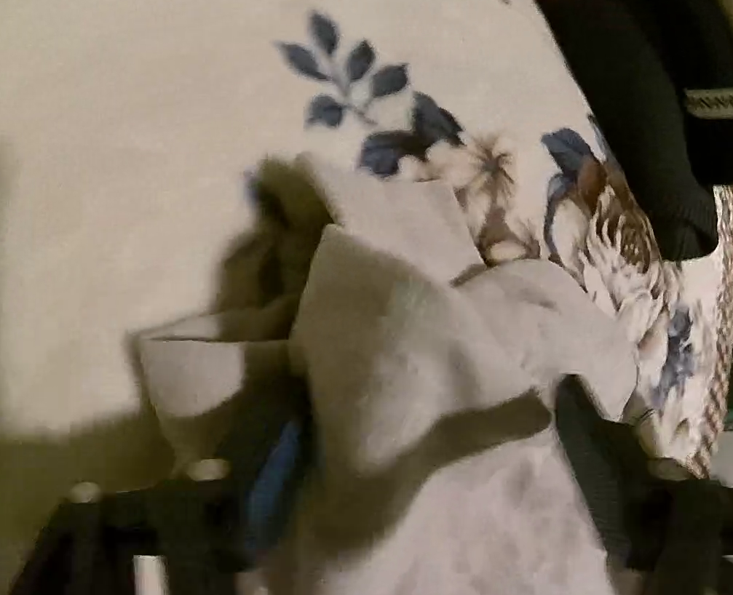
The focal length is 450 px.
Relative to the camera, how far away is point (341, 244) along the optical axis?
124 mm

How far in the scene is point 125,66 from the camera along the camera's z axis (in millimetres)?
119

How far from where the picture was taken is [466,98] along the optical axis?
0.21m

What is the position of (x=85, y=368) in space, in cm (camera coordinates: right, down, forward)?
(-8.5, 2.2, 11.5)

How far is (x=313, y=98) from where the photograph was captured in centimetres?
16.1

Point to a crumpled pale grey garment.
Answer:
(431,388)

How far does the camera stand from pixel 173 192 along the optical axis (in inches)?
5.19

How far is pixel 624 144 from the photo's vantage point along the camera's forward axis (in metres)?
0.29

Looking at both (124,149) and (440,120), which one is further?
(440,120)

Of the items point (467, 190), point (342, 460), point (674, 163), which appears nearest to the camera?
point (342, 460)

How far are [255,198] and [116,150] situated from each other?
5.1cm

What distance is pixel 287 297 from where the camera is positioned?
14.7cm

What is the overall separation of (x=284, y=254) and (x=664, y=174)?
319 millimetres

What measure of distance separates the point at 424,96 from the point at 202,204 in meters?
0.12

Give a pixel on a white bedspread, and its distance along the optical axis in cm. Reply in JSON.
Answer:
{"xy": [103, 97], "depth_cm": 11.6}

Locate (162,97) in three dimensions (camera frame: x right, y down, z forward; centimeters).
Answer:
(-7.0, -6.3, 12.8)

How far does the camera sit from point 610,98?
27.6cm

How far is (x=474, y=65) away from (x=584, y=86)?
0.12m

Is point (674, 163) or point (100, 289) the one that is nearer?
point (100, 289)
